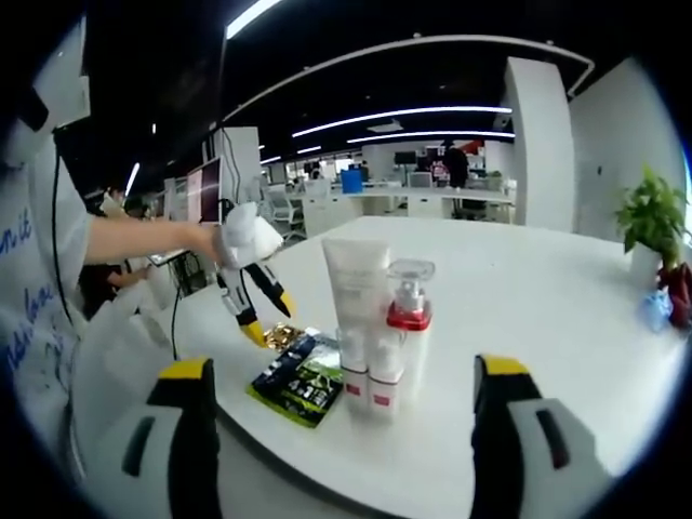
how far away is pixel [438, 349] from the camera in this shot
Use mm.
290 mm.
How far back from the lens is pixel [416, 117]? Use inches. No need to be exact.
173 in.
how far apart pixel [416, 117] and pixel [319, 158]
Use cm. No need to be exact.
256 cm.
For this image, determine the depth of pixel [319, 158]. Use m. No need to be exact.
5.06 m.
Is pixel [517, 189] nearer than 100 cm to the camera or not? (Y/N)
N.
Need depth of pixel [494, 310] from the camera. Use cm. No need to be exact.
34 cm.
